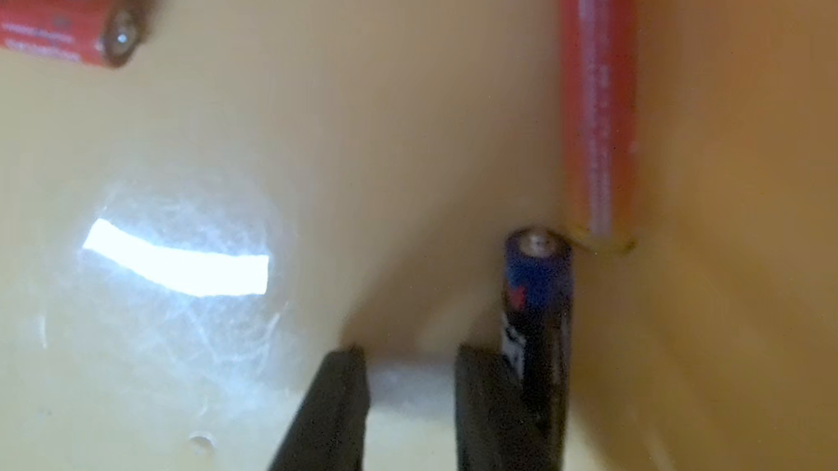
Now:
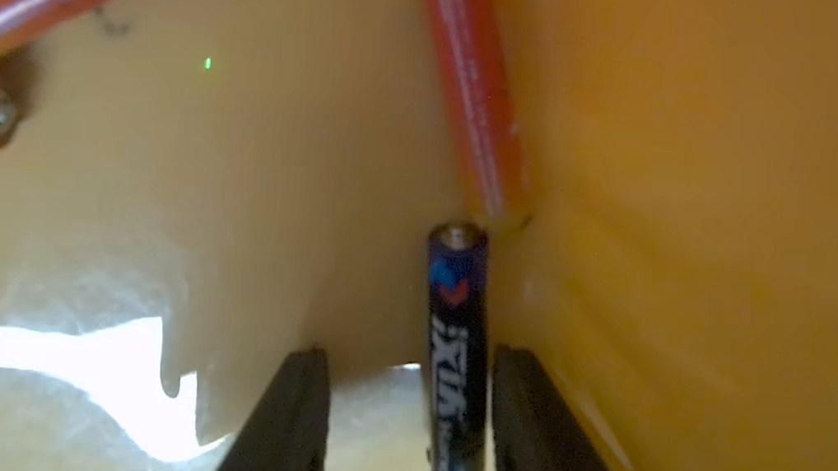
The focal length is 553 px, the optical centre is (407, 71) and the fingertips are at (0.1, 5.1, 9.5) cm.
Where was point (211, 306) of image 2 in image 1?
[286, 260]
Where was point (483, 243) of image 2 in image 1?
[564, 257]
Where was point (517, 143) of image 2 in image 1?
[634, 163]
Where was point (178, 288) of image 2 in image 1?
[258, 235]
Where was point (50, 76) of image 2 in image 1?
[171, 5]
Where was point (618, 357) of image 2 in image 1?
[706, 415]
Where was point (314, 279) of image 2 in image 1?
[396, 253]
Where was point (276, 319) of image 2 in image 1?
[347, 285]
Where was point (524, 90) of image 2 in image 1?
[652, 107]
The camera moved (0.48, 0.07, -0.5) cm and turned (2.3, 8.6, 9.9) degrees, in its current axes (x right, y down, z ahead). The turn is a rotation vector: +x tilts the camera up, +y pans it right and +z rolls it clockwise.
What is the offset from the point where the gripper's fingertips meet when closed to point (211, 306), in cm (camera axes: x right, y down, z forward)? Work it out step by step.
Same point in image 1: (286, 260)
Lens distortion: small, but non-square pixels can throw off triangulation
Estimated depth ≈ 9.4 cm
Right of the camera ≈ -3.3 cm
Down from the camera ≈ 3.7 cm
Offset = (right, down, depth) − fingertips = (-3.3, 3.7, 9.4) − (0.1, 5.1, 9.5) = (-3.4, -1.4, -0.1) cm
Would the fingertips close on that exact spot? maybe
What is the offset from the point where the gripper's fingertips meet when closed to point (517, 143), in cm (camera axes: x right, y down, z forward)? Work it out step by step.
Same point in image 1: (634, 163)
Lens distortion: small
With the camera's turn undone = (634, 163) rotated by (-2.3, -8.6, -9.9) degrees = (557, 149)
Shift in x = 557 − 517 = 40 px
Pixels from centre = 557 − 407 = 150 px
Depth = (focal length × move right − pixels from centre × move ahead) / shift = (553 × 0.48 − 150 × (-0.5)) / 40 = (265.44 − (-75)) / 40 = 340.44 / 40 = 8.5 cm
Right of the camera = (x − centre x) × depth / focal length = (517 − 407) × 8.5 / 553 = 1.7 cm
Down from the camera = (y − centre y) × depth / focal length = (143 − 71) × 8.5 / 553 = 1.1 cm
Offset = (right, down, depth) − fingertips = (1.7, 1.1, 8.5) − (0.1, 5.1, 9.5) = (1.6, -4.0, -1.0) cm
Would the fingertips close on that exact spot? no
